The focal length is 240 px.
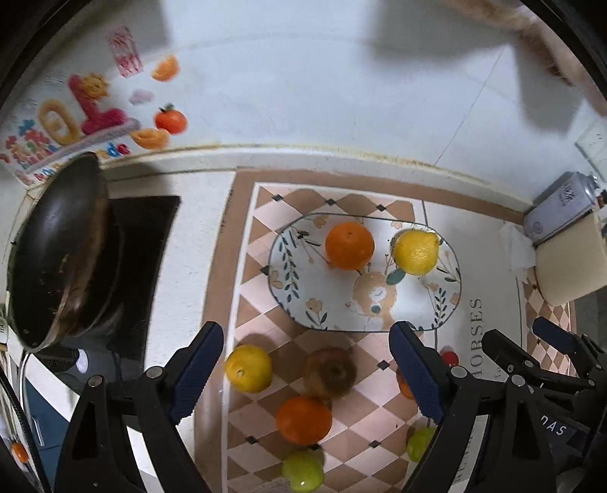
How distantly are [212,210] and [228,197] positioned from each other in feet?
0.110

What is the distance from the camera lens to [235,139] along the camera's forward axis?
1.106 ft

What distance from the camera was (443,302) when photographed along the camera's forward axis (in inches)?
11.23

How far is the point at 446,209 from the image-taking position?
0.365 meters

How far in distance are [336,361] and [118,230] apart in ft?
1.135

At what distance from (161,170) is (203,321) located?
0.984ft

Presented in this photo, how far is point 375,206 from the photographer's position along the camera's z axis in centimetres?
36.0

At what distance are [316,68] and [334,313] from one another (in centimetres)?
30.2

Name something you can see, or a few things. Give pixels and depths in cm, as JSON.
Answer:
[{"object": "checkered mat", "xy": [265, 301], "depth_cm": 29.8}, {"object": "orange fruit", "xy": [349, 245], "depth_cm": 27.3}, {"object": "oval plate", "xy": [292, 301], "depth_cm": 28.2}, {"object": "yellow citrus", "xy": [249, 367], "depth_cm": 21.6}, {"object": "apple", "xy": [329, 373], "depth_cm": 21.5}, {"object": "lemon", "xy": [415, 252], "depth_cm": 26.5}]

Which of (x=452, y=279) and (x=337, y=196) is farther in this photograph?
(x=337, y=196)

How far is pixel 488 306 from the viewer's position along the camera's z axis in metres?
0.297

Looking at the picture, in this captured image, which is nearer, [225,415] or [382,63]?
[382,63]

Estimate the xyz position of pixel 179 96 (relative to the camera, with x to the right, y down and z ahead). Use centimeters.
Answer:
(-17.4, -21.4, 24.7)

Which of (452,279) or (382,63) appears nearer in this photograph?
(382,63)

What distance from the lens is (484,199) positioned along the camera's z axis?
38.0 centimetres

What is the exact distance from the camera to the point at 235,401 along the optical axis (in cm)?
24.3

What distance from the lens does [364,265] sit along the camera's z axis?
0.937 feet

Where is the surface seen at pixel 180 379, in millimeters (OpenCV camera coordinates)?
(-40, 42, 59)
